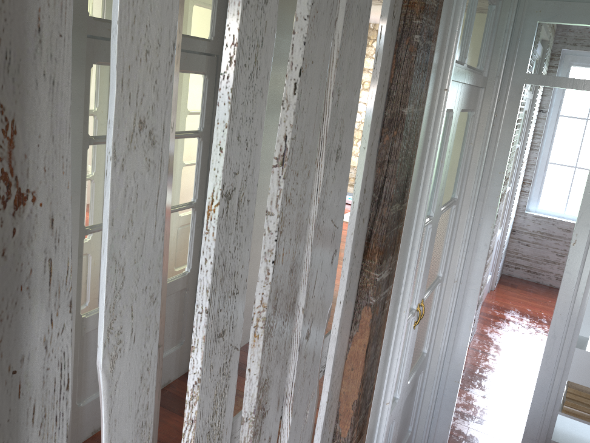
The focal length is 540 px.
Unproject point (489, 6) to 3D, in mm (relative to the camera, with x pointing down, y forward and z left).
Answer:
(-966, 2363, -876)

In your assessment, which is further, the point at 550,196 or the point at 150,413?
the point at 550,196

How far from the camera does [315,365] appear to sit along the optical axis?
1308mm

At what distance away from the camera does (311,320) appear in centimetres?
121

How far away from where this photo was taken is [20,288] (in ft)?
1.65

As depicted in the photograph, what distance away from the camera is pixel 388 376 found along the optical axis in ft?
6.07

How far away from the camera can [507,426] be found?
354 centimetres

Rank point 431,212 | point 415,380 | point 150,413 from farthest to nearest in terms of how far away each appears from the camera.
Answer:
point 415,380 → point 431,212 → point 150,413

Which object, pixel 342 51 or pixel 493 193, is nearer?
pixel 342 51

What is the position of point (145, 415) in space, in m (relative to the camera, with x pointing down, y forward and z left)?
(0.26, 0.73, 0.20)

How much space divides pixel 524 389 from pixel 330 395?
3.09 metres

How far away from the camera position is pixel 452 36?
1.56 metres

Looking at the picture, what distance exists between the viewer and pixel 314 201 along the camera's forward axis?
1.09m

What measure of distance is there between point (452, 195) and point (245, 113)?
1997 mm

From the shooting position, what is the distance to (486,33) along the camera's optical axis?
2428mm

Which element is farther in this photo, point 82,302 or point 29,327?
point 82,302

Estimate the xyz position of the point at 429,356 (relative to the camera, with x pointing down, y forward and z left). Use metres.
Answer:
(0.73, 2.96, -0.73)

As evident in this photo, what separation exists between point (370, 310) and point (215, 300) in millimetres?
763

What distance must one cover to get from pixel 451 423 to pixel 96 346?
2.06 meters

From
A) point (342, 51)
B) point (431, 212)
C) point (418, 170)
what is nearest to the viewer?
point (342, 51)

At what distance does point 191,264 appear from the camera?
3.41m

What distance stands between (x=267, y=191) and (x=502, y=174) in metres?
1.68

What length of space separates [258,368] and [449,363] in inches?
92.2
